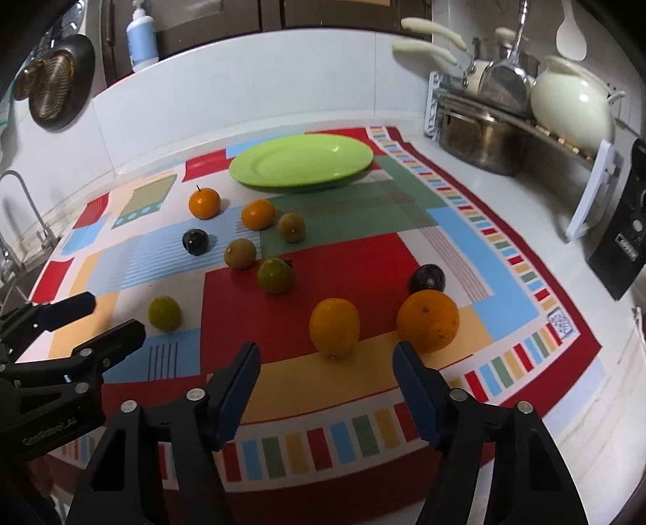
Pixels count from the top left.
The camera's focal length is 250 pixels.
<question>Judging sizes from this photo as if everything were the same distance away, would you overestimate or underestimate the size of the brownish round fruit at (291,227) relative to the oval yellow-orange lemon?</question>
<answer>underestimate</answer>
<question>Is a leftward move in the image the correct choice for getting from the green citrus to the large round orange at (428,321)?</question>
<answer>no</answer>
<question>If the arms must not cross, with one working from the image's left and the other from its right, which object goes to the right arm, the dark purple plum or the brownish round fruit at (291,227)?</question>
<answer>the dark purple plum</answer>
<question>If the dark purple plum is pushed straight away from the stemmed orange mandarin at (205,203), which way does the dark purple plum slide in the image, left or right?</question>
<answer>right</answer>
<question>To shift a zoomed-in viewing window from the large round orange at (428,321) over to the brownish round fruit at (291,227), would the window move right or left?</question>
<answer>left</answer>
